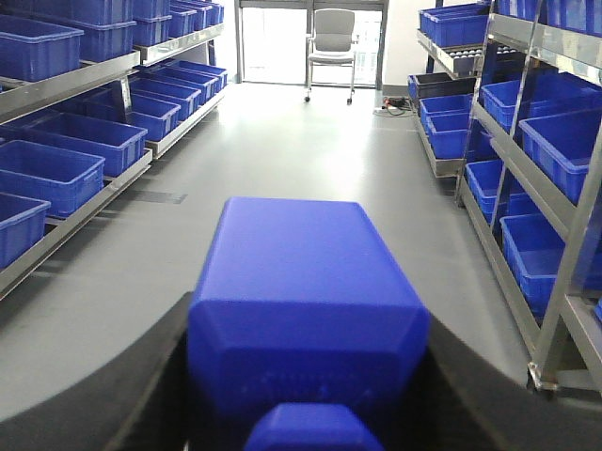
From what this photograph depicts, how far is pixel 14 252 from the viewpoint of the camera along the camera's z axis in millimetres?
1573

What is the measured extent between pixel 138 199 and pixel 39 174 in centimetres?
53.5

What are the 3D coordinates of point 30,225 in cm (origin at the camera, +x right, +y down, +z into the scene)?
(-93.9, 5.5, 163.3)

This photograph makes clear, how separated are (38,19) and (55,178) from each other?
70.2cm

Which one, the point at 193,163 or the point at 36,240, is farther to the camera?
the point at 193,163

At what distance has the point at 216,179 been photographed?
2.881 metres

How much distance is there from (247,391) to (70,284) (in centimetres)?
199.7

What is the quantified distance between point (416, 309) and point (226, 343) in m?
0.036

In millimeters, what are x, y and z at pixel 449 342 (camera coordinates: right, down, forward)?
(30, 27, 95)

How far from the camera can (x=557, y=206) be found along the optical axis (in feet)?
4.316

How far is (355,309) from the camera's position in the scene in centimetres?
8.7

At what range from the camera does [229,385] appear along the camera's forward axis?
0.083m

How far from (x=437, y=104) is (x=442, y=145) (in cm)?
84.7

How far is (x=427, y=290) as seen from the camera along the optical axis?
186.3 centimetres

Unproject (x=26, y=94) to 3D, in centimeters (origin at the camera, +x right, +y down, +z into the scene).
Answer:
(-93.2, -39.7, 159.7)

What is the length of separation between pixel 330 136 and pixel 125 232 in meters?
1.993

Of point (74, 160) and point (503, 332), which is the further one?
point (74, 160)

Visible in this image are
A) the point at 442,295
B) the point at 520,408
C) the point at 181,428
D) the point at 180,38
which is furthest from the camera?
the point at 180,38

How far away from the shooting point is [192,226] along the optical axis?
91.02 inches

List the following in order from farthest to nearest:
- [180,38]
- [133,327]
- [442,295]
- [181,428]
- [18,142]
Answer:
[180,38] → [18,142] → [442,295] → [133,327] → [181,428]

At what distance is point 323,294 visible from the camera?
0.090m

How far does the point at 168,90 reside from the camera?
3485 mm

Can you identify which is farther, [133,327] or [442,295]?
[442,295]
